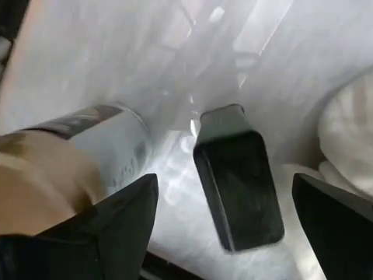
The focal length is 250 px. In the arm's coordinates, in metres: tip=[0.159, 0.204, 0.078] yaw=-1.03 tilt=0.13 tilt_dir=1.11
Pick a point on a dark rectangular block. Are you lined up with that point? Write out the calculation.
Dark rectangular block: at (238, 187)
Where the gripper would land: (228, 182)
Gap right in the image ~ 0.004 m
Gap up in the image ~ -0.001 m
Image right, in the arm's axes = (cos(yaw), sin(yaw)) = (cos(-1.03), sin(-1.03)) = (0.515, -0.857)
Image up, in the arm's axes = (-sin(yaw), cos(yaw)) = (0.857, 0.515)
Move = gap right * image right + gap up * image up = 0.004 * (0.515, -0.857) + (-0.001) * (0.857, 0.515) = (0.001, -0.004) m
Target = tip + move = (0.159, 0.204) + (0.001, -0.004) = (0.160, 0.200) m
Length of the move = sqrt(0.001**2 + (-0.004)**2) = 0.004 m
Lined up (within 0.02 m)? 0.004 < 0.02, so yes
